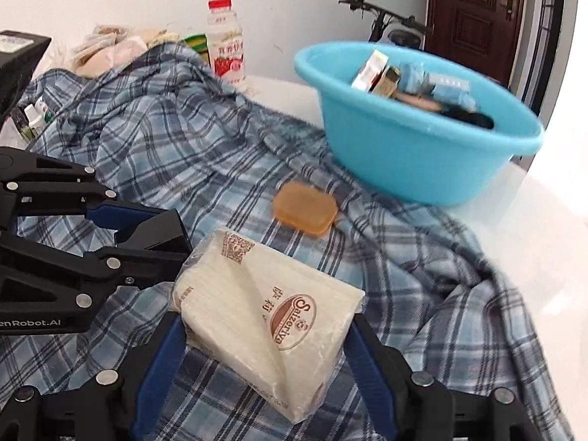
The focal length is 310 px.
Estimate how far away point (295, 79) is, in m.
1.41
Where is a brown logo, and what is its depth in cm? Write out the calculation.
Location: (294, 317)
Edges: (274, 339), (314, 299)
Size in the image = √((314 − 274)² + (339 − 299)²) = 57 px
Real size ≈ 2.1 cm
Distance = focal length × real size ÷ size in the image = 310 × 2.1 ÷ 57 = 11.4 cm
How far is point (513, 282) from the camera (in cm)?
23.1
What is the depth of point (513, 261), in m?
0.25
